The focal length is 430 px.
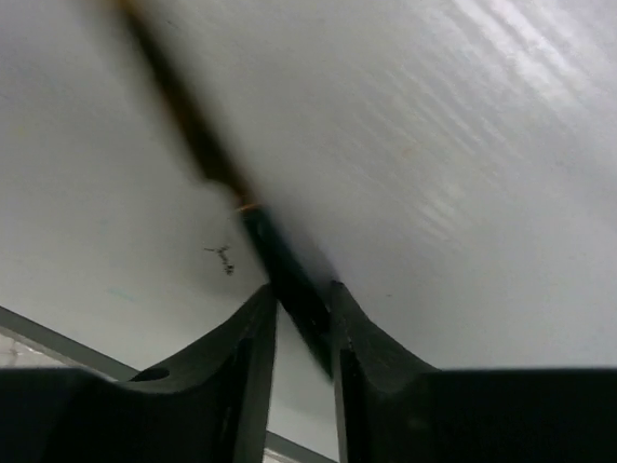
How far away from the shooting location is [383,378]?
6.9 cm

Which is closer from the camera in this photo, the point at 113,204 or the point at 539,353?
the point at 113,204

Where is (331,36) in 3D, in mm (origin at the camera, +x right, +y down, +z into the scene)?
(6, -49, 106)

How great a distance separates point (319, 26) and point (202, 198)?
0.060 metres

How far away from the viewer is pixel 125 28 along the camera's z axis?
10.9cm

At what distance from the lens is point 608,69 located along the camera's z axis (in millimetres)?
106

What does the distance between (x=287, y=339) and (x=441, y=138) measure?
0.301ft

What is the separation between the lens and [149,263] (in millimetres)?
148

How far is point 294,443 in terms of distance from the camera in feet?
0.648

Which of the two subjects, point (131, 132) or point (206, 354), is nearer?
point (206, 354)

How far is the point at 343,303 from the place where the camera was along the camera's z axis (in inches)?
4.80

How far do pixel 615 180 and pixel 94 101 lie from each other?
5.91 inches

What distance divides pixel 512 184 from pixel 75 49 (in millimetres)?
126

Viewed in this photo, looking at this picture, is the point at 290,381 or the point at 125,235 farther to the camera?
the point at 290,381

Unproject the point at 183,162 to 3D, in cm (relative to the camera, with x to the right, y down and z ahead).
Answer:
(-3.7, -2.0, 12.7)

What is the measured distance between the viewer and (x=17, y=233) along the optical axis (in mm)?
145

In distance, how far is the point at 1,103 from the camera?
122 mm

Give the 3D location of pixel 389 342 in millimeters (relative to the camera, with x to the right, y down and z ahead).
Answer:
(18, 24, 92)

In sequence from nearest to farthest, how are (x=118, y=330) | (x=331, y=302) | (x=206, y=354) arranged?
1. (x=206, y=354)
2. (x=331, y=302)
3. (x=118, y=330)

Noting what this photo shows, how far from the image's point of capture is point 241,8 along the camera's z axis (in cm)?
10.5

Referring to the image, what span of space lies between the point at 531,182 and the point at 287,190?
7.2 centimetres

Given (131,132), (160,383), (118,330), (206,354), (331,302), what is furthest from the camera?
(118,330)

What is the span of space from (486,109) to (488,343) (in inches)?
3.51
